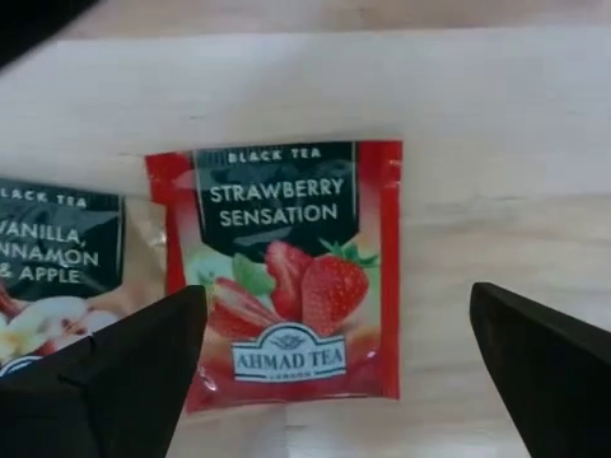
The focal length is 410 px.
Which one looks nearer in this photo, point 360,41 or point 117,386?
point 117,386

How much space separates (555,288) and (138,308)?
12.1 cm

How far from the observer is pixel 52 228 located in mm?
105

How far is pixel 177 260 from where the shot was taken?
112 millimetres

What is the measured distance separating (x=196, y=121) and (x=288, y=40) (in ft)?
0.097

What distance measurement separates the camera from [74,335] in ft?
0.370

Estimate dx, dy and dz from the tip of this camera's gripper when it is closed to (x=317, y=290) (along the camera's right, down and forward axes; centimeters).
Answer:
(-0.6, -0.3, 0.7)

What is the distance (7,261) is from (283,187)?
0.074 metres

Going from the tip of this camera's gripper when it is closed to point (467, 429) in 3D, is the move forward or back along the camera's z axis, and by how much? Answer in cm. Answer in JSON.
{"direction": "forward", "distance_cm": 2.6}

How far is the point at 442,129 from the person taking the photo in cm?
10.6

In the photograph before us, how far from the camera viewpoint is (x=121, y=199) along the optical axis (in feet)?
0.346

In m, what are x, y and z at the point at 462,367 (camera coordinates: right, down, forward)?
(0.049, 0.043, 0.128)

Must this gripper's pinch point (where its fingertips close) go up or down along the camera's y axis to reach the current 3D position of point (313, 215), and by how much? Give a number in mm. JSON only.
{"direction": "up", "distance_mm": 24}

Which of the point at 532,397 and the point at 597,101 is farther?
the point at 597,101

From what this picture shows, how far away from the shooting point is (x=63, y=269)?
0.108 meters

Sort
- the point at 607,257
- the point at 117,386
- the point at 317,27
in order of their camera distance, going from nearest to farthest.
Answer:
the point at 117,386 → the point at 317,27 → the point at 607,257

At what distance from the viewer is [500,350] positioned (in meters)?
0.093

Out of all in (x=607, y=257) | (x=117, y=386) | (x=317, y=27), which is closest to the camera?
(x=117, y=386)

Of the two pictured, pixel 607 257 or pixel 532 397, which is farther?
pixel 607 257

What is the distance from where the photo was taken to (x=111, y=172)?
10.5cm

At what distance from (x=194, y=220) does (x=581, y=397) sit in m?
0.092

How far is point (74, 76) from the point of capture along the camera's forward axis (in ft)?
0.320

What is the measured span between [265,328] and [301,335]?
11 mm

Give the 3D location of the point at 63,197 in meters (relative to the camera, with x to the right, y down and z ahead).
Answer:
(-0.062, -0.008, 0.104)

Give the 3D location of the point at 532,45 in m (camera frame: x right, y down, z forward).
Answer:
(0.056, -0.045, 0.101)

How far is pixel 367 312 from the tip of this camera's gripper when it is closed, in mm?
14
